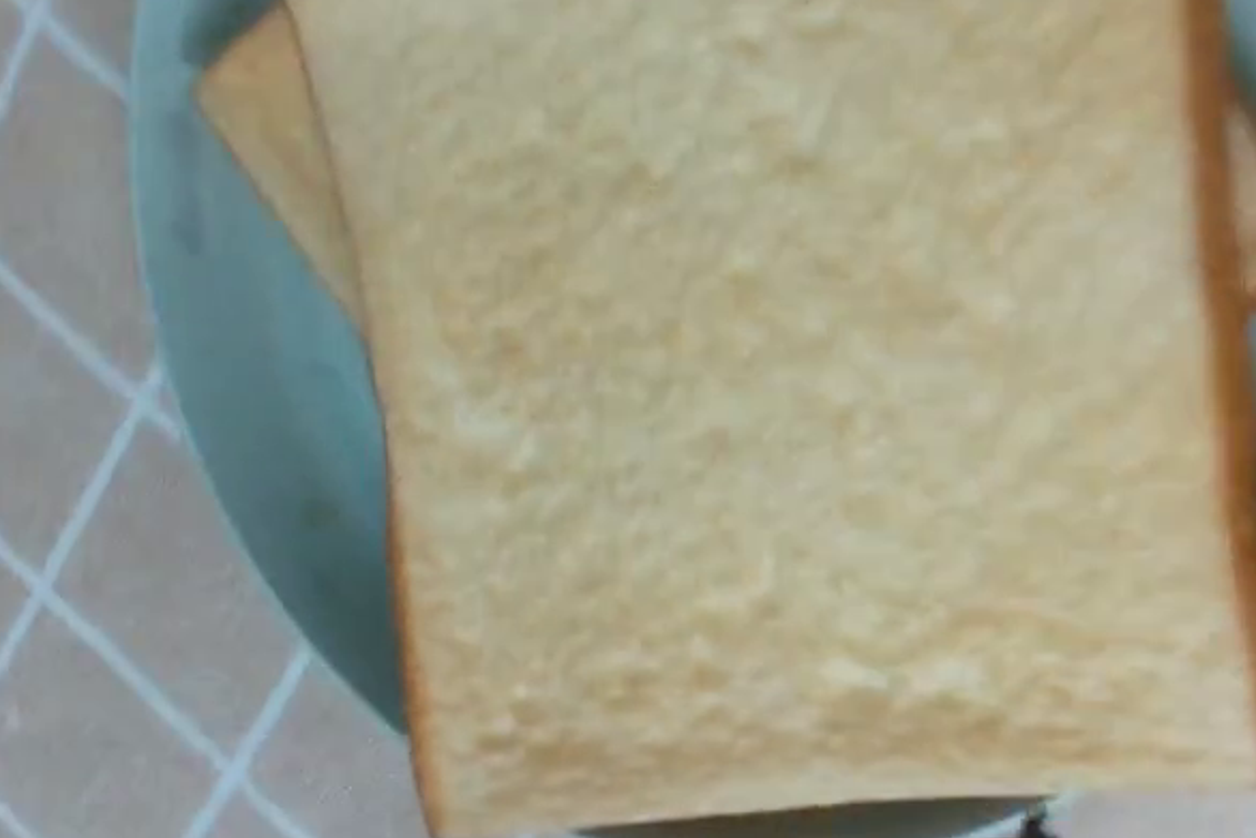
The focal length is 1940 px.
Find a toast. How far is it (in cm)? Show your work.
Location: (832, 534)
Edges: (366, 308), (1234, 244)
Apparent size = sqrt((1234 - 366)**2 + (308 - 244)**2) = 870 px
True size ~ 11.0 cm
Depth = focal length * true size / apparent size = 1940 * 11.0 / 870 = 24.5 cm
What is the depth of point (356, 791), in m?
0.317
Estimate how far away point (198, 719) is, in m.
0.328
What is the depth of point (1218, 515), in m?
0.213
